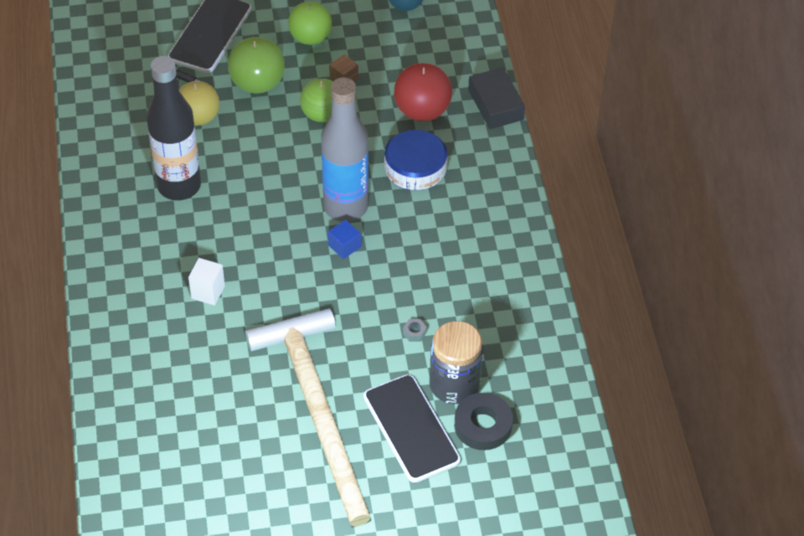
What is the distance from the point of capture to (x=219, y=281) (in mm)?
2289

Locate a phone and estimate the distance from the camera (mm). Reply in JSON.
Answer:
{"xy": [411, 428], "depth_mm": 2179}

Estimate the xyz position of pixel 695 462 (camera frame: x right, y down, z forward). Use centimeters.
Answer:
(51.8, 34.4, 316.2)

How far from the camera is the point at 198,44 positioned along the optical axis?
2.564 meters

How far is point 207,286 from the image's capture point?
7.439ft

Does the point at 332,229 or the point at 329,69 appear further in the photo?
the point at 329,69

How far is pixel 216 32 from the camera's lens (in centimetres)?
257.9

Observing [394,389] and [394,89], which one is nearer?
[394,389]

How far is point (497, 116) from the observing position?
8.096 ft

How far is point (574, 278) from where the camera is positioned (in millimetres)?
3428

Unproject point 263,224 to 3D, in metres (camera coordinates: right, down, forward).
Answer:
(-0.184, -0.057, 2.377)

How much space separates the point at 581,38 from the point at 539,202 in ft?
4.848

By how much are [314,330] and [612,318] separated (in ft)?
4.026

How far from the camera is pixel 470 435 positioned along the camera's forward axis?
7.089ft

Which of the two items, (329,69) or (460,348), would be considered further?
(329,69)

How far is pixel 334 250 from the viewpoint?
2350mm

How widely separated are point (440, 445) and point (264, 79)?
0.614 meters

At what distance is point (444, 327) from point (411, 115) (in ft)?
1.358
